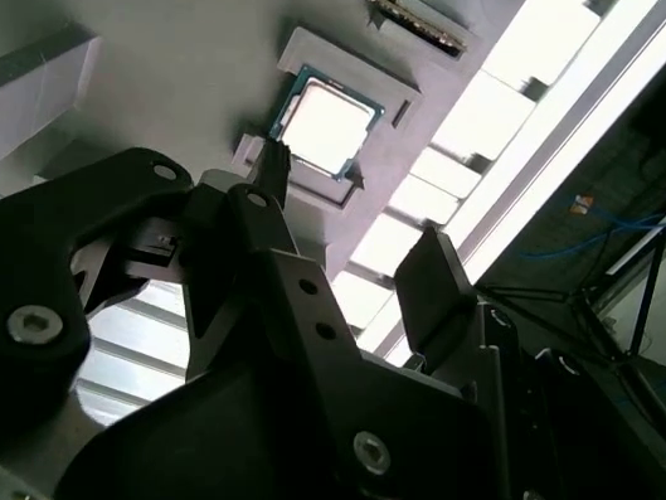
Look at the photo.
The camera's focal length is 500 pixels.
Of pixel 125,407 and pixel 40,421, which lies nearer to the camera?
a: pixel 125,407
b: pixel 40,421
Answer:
b
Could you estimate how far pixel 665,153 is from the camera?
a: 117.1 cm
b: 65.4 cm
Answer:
a
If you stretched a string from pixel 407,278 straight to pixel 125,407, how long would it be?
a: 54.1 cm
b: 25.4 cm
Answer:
b
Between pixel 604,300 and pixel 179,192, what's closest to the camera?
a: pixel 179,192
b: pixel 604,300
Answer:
a
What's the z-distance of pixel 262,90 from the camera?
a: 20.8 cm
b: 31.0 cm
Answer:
a
